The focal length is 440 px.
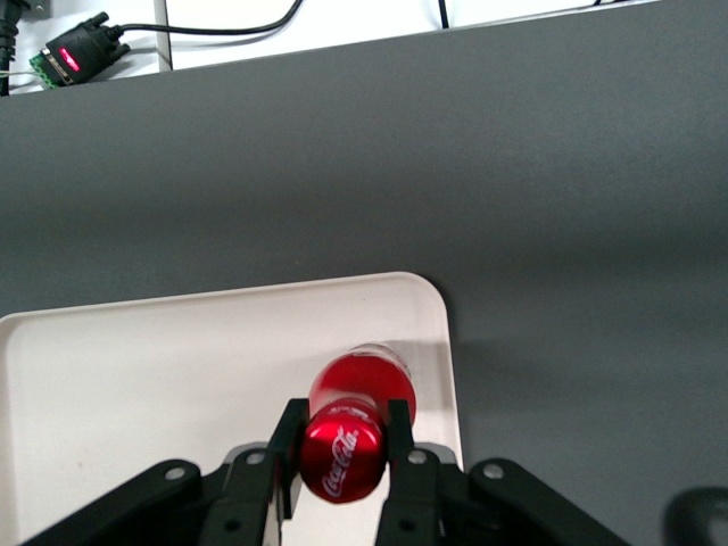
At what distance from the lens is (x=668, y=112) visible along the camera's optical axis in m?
0.317

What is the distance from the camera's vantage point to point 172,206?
1.159 ft

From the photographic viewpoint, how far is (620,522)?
313 mm

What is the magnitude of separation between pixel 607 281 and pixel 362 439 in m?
0.261

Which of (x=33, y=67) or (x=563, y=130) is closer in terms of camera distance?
(x=563, y=130)

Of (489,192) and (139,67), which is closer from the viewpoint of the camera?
(489,192)

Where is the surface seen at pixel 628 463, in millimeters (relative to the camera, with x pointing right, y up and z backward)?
(187, -137, -314)

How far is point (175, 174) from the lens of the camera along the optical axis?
0.354 metres

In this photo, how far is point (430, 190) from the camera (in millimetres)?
333

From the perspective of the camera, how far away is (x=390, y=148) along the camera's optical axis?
0.337 m

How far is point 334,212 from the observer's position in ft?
1.116

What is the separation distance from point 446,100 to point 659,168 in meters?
0.163

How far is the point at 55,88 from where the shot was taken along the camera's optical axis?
0.369m

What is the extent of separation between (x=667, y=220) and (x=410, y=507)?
0.323 m

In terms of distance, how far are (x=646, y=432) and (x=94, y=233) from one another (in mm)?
454

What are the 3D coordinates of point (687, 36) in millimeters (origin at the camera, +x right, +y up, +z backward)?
(232, 173, -317)

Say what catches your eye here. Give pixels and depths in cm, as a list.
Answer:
- red cap (342, 452): 13.1 cm
- coke bottle (362, 381): 17.8 cm
- pale cream-pink tray (149, 377): 35.1 cm
